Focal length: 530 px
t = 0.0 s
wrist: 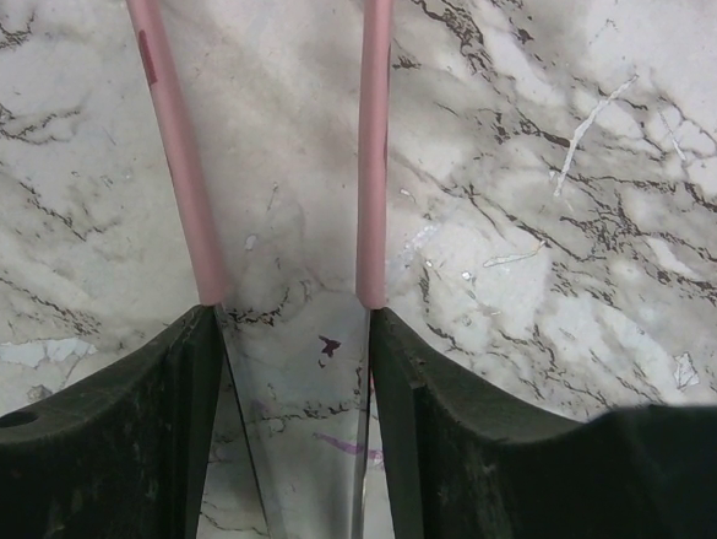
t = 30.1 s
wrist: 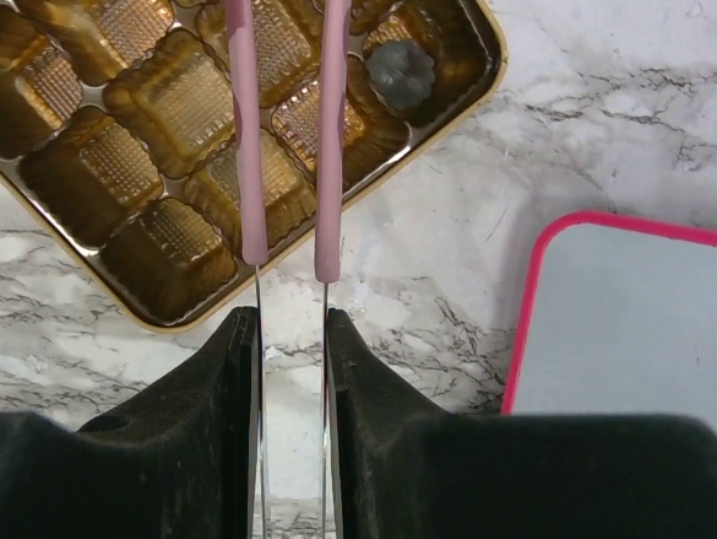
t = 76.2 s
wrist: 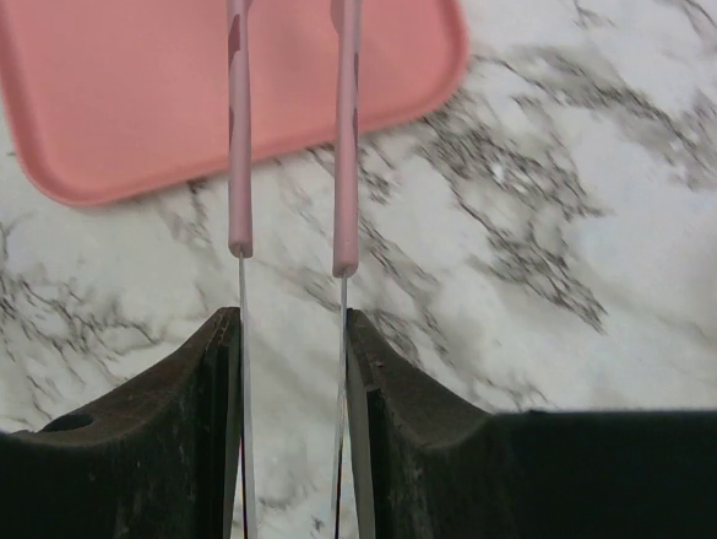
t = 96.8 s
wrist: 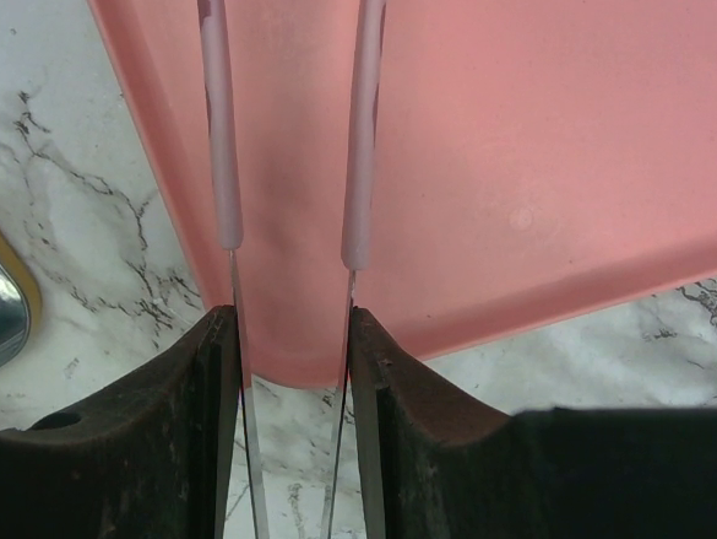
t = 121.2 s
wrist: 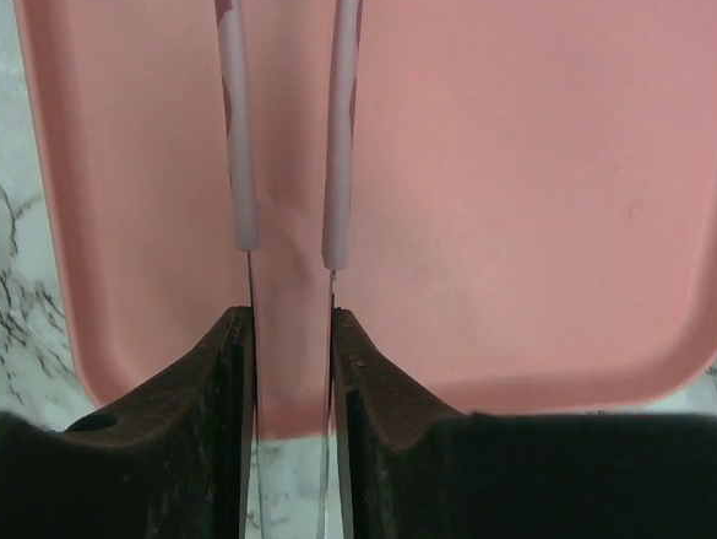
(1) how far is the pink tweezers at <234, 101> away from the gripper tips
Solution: 6.3 cm in a straight line.
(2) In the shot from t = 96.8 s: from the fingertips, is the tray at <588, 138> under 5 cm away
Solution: no
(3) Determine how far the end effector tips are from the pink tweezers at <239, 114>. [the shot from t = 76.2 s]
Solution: It's 5.8 cm.
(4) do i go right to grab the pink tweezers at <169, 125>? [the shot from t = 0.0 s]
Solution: no
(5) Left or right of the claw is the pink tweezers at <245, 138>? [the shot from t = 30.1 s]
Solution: I'm going with left.
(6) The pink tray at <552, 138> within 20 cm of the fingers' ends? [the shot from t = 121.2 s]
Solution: yes
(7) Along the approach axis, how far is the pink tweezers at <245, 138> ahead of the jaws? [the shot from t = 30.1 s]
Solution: Roughly 2.8 cm ahead of the tips.
